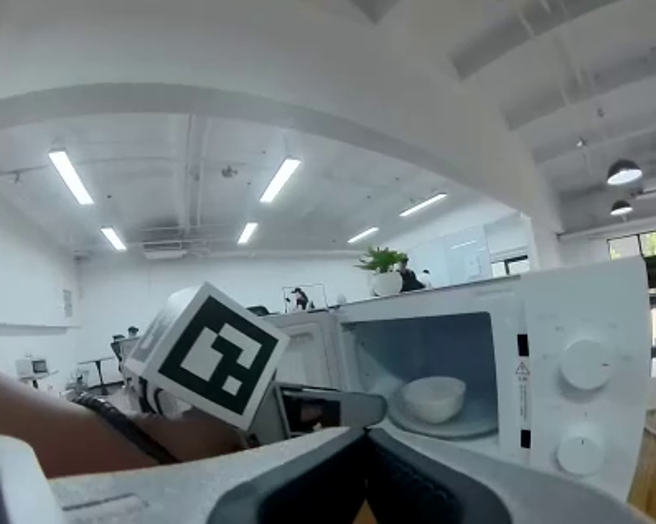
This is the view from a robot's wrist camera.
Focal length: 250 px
How far apart, point to point, are point 290,422 and the white microwave near 582,371 (cm)? Answer in JSON.

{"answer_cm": 21.0}

Depth estimate for point 267,94, please. [cm] Answer in JSON.

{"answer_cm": 131.9}

Who's closer to the camera, point 404,417 or point 487,160? Answer in JSON.

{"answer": "point 404,417"}

The white bowl is how far from the camera (cm)? Answer in JSON.

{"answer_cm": 31.9}

